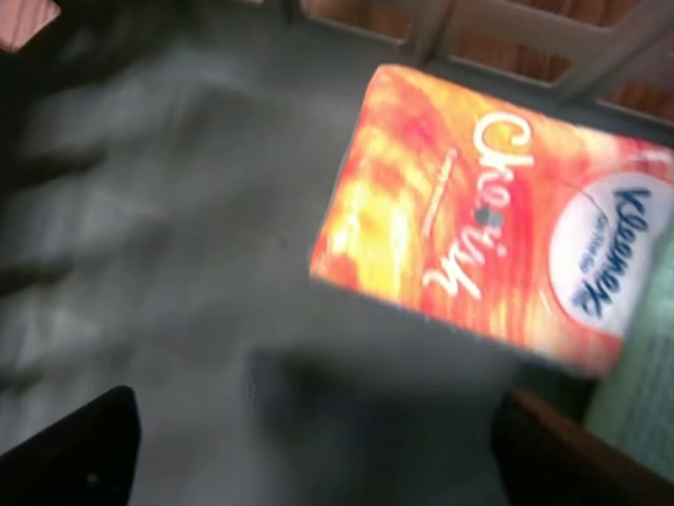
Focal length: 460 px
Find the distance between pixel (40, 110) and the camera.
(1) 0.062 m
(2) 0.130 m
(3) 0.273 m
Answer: 2
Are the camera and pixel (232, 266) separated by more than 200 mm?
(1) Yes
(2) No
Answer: 2
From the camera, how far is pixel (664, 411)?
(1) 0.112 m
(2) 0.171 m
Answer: 1
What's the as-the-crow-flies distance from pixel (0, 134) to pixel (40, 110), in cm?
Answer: 1.3 cm
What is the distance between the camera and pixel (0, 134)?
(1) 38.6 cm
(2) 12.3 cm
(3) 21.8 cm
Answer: 2
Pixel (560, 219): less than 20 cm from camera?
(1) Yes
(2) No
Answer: 1
